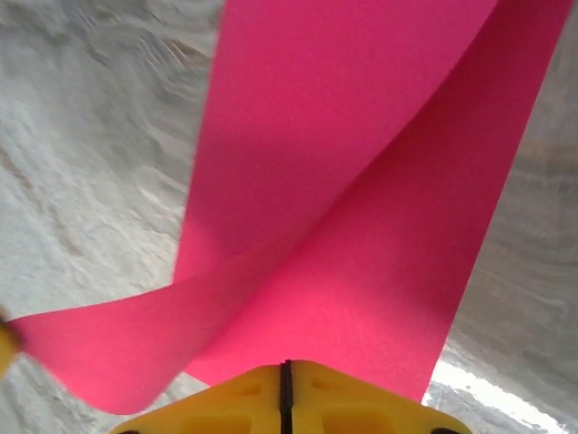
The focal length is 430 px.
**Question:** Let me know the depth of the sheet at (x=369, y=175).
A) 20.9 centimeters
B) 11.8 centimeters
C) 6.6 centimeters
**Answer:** B

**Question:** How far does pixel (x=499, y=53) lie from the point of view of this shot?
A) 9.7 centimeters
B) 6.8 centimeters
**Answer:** A

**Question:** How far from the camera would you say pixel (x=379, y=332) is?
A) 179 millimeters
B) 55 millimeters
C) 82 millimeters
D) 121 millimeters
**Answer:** D

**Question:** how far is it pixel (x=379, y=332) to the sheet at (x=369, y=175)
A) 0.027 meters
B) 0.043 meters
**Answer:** B

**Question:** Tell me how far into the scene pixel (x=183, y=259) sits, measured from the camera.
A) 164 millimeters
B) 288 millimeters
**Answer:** A

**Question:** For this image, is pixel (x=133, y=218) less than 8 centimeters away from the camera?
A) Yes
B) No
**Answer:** B

